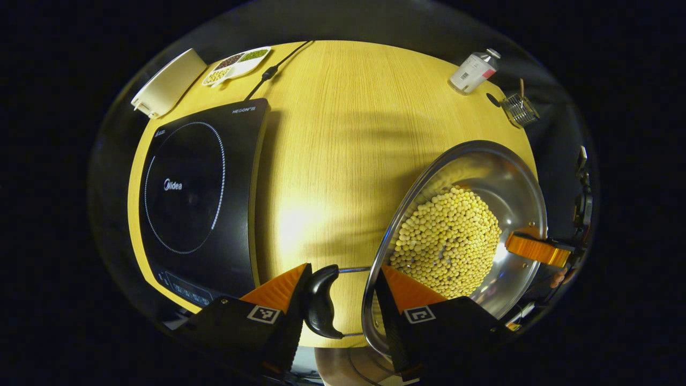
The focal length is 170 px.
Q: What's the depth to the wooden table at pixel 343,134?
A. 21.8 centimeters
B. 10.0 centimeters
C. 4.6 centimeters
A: A
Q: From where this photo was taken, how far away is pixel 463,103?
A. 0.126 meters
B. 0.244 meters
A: B
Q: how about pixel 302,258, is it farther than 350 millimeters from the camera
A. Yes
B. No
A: B
